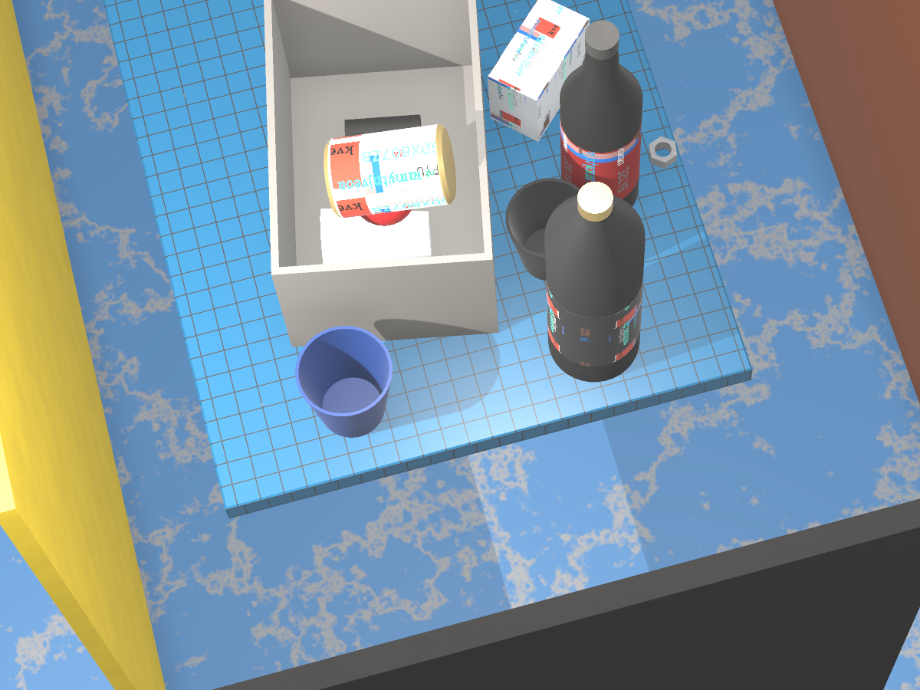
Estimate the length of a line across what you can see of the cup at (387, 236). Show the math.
Actual span ≈ 10.5 cm
Edges: (320, 236), (430, 236)
Apparent span = 430 - 320 = 110 px
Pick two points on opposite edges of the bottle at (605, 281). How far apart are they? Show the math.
Actual span ≈ 8.6 cm
Edges: (546, 281), (642, 281)
Apparent span = 642 - 546 = 96 px
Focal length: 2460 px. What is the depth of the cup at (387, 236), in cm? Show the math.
Distance from the camera = focal length · actual span / apparent span = 2460 · 10.5 / 110 = 234.8 cm
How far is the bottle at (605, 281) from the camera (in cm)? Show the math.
Distance from the camera = focal length · actual span / apparent span = 2460 · 8.6 / 96 = 220.4 cm
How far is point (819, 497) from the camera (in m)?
3.12
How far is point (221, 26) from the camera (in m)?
2.51
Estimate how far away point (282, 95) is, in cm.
237.5
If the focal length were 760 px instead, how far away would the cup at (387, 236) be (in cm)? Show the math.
Distance from the camera = focal length · actual span / apparent span = 760 · 10.5 / 110 = 72.5 cm
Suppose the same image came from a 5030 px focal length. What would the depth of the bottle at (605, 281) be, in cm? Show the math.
Distance from the camera = focal length · actual span / apparent span = 5030 · 8.6 / 96 = 450.6 cm
